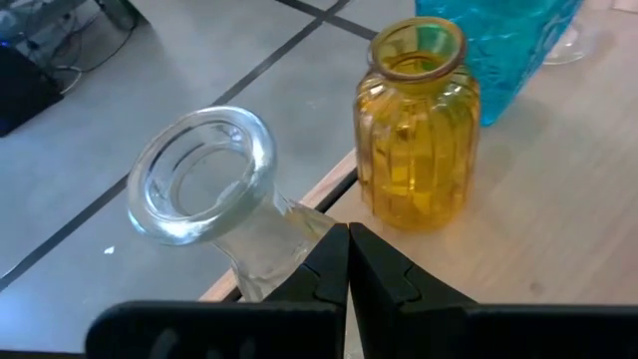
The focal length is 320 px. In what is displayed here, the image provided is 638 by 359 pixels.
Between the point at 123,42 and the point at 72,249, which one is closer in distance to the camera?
the point at 72,249

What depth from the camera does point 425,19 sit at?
12.3 cm

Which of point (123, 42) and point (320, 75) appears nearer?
point (320, 75)

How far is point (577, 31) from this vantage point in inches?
9.37

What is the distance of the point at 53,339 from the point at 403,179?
161.7cm

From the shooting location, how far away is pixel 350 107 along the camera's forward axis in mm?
1447

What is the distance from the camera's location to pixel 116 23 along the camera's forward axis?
2.384 m

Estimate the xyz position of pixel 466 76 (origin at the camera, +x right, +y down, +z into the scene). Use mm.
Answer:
(58, -42, 129)

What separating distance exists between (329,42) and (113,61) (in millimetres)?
1510

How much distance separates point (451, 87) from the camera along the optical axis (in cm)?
12.4

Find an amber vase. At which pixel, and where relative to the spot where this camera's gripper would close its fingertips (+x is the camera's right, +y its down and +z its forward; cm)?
[417,126], offset (2.8, -4.2, 2.0)

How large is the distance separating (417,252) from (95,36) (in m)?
3.012

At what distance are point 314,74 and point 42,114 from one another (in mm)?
1781

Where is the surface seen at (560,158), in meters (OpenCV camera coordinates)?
(0.148, -0.015, 0.197)

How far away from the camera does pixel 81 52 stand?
2.297m

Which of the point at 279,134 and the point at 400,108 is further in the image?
the point at 279,134

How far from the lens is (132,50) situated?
2.160 m

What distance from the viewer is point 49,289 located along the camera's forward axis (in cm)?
133.5
